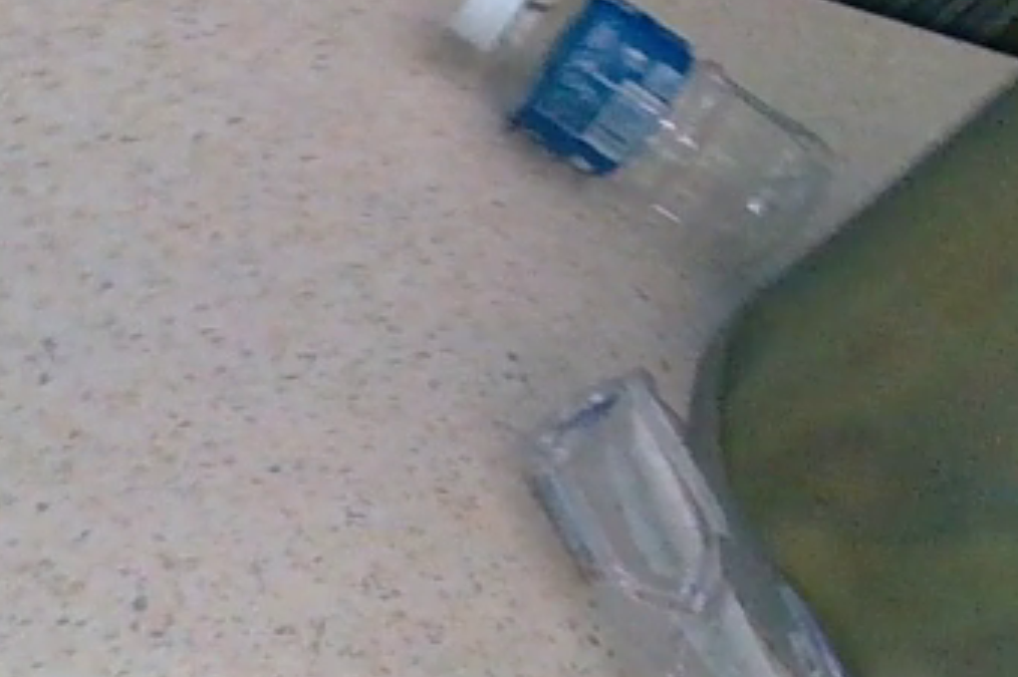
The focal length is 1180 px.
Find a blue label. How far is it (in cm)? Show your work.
Pixel: (609, 82)
Endpoints: (563, 158), (648, 16)
Size in pixels = sqrt((648 - 563)^2 + (158 - 16)^2) = 165 px
True size ≈ 6.3 cm
Distance = focal length * true size / size in pixels = 1180 * 6.3 / 165 = 45.1 cm
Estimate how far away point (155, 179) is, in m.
0.403
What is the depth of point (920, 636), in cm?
38.2
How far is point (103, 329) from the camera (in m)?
0.369
